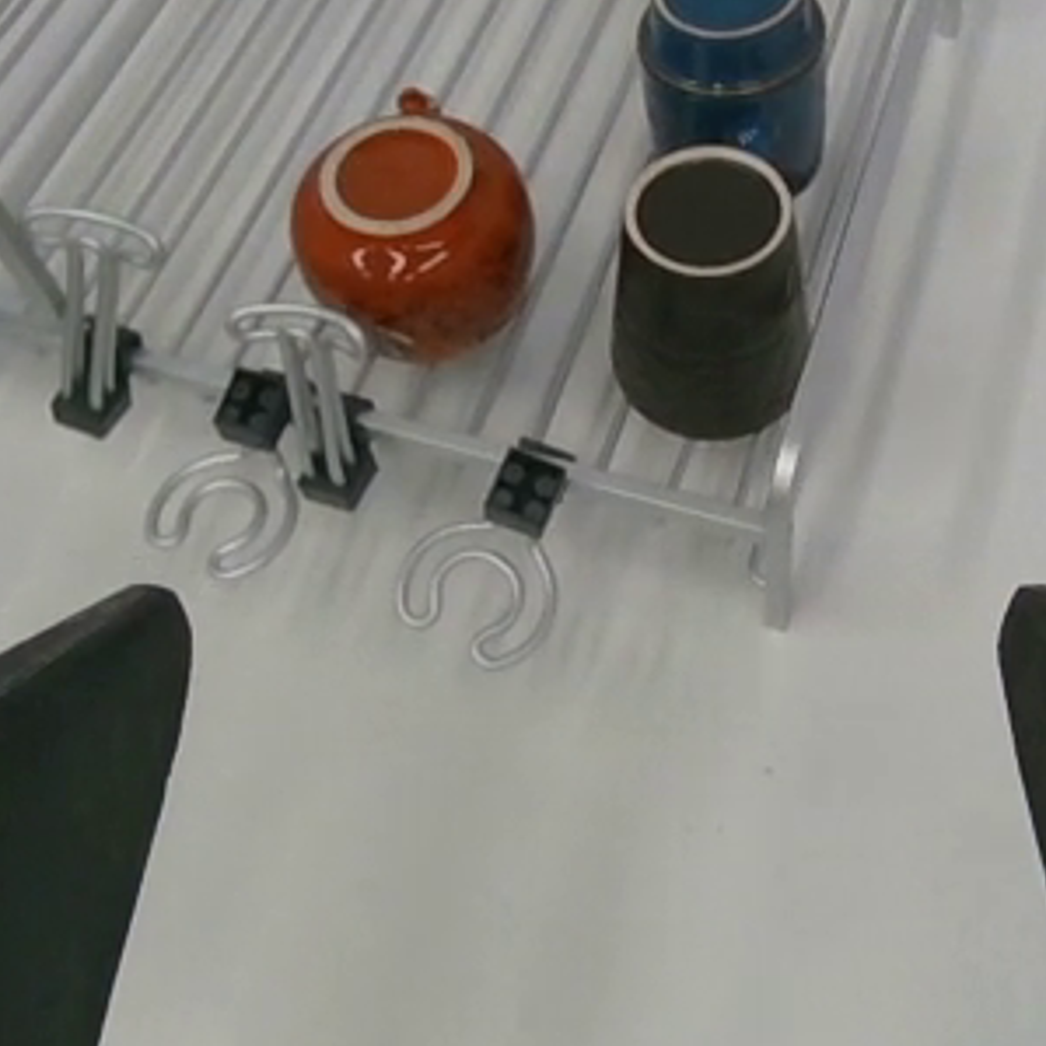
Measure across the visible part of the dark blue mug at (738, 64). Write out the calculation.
Physical size: about 6.2 cm
Opposite edges: (641, 64), (827, 64)
Size in pixels = 827 - 641 = 186 px
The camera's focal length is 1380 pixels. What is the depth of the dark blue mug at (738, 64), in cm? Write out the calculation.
Depth = focal length * physical size / size in pixels = 1380 * 6.2 / 186 = 46.0 cm
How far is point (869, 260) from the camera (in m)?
0.548
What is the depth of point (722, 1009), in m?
0.407
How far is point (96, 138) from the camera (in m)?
0.606
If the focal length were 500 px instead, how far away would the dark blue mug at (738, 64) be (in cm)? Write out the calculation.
Depth = focal length * physical size / size in pixels = 500 * 6.2 / 186 = 16.7 cm
